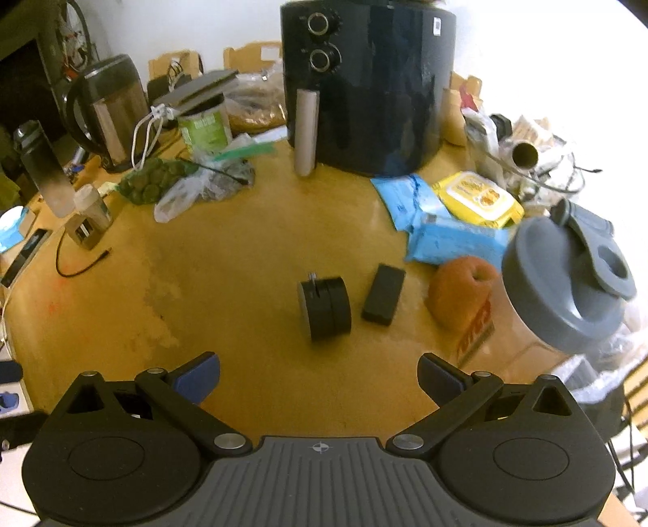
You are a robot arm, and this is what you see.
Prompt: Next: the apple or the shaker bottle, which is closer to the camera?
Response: shaker bottle

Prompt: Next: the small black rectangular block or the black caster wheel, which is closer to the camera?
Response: black caster wheel

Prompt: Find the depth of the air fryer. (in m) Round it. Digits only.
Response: 0.34

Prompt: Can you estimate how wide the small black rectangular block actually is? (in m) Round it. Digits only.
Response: 0.03

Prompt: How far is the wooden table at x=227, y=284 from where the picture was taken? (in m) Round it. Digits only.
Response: 0.35

